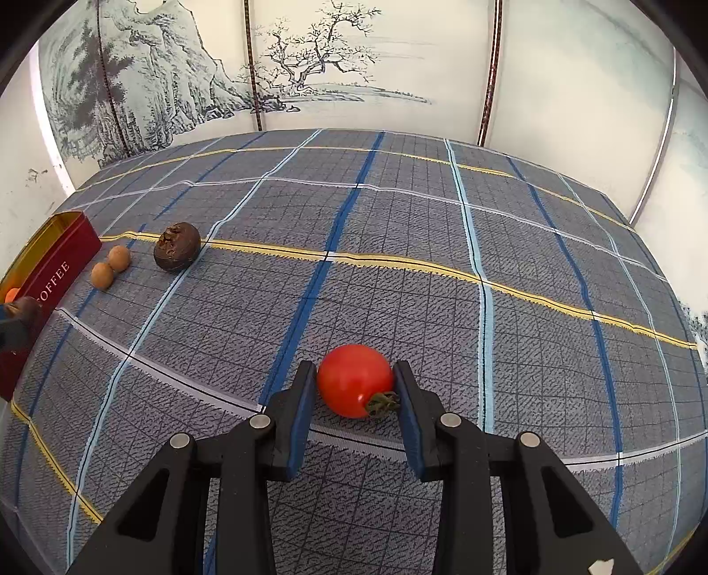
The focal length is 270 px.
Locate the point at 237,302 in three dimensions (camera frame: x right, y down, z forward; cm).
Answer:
(-7.0, 0.1, 15.7)

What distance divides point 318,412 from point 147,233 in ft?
0.817

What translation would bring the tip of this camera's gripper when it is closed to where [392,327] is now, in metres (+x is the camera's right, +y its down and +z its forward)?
(0.021, -0.022, 0.016)

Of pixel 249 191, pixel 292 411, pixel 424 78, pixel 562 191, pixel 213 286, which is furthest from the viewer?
pixel 424 78

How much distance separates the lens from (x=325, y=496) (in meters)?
0.092

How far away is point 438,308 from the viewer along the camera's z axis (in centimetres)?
15.3

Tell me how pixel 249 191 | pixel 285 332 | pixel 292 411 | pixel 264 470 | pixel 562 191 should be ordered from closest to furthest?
1. pixel 264 470
2. pixel 292 411
3. pixel 285 332
4. pixel 249 191
5. pixel 562 191

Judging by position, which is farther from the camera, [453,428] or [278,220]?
[278,220]

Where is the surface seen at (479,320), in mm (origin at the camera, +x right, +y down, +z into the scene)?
(75, 11, 148)

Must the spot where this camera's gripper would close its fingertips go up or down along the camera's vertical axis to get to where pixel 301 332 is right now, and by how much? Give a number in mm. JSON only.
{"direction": "up", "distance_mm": 19}

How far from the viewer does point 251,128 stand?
20.60 inches

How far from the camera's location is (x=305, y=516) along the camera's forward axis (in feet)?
0.282

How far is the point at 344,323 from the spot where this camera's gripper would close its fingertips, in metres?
0.030

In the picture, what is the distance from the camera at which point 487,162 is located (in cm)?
31.4

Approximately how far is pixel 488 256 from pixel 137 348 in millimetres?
254

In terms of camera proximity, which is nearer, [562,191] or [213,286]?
[213,286]

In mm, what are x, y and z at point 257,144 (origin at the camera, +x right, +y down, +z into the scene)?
(-148, -243, 357)

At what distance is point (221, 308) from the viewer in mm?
155

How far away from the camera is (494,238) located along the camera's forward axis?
0.651ft

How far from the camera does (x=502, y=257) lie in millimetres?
184

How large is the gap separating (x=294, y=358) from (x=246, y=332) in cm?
3.4

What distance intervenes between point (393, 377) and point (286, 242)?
131mm

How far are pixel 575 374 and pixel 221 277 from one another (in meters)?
0.241

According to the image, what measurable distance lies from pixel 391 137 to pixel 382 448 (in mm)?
404

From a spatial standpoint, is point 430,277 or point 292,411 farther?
point 430,277

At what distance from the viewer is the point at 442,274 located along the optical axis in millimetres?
171

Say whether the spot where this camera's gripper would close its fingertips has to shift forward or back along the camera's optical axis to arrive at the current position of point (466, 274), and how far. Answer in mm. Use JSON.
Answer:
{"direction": "forward", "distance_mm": 42}
